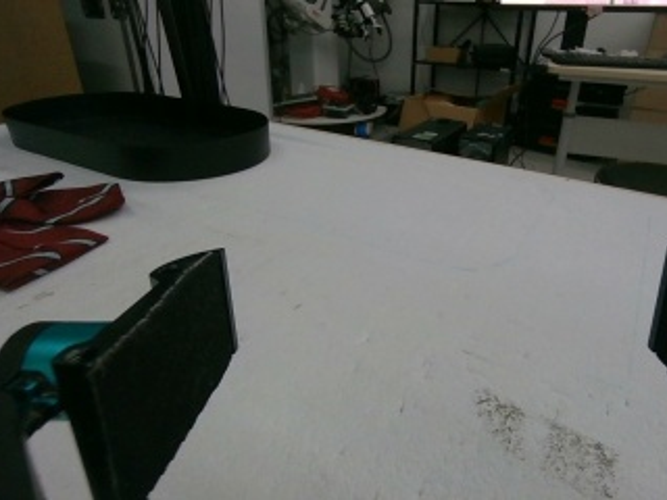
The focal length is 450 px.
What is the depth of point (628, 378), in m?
0.18
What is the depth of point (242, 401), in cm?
16.8
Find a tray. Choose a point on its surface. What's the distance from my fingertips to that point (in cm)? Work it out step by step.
Where the fingertips would meet: at (429, 276), depth ≈ 11.2 cm
Tray: at (146, 130), depth ≈ 51.0 cm
Forward = object depth - fingertip depth = 51.0 - 11.2 = 39.8 cm
Right of the fingertips ≈ -28.8 cm
Down from the fingertips ≈ -14.2 cm
Total distance = √(forward² + right² + down²) = √(39.8² + (-28.8)² + (-14.2)²) = 51.1 cm
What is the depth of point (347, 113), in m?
2.49
